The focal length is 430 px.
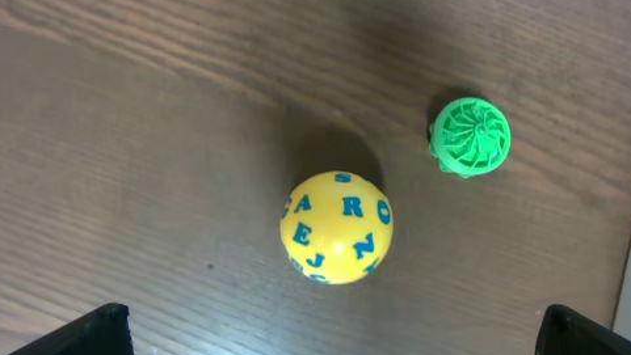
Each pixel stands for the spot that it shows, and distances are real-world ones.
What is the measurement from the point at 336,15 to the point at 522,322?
254mm

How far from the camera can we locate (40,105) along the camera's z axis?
0.963 ft

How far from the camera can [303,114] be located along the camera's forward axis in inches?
11.80

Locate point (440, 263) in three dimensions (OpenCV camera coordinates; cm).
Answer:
(8.5, 5.9, 28.7)

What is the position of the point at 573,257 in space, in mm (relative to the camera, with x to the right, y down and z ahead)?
(182, 56, 292)

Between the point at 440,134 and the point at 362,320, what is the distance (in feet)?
0.43

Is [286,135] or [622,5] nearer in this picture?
[286,135]

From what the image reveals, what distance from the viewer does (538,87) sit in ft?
1.02

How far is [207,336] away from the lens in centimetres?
27.4

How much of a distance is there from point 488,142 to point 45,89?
0.987ft

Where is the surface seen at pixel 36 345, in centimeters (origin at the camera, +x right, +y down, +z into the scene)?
(-4.8, 2.9, 7.4)

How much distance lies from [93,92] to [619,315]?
38.9cm

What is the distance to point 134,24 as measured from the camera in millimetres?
305

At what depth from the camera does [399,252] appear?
28.8cm

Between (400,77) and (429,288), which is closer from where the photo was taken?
(429,288)

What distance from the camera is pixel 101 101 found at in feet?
0.97

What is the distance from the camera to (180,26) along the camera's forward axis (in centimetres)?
30.6

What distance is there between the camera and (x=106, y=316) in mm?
89

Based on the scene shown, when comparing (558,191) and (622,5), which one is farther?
(622,5)

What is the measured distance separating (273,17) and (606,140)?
0.26 metres

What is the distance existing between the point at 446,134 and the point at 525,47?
0.11 m
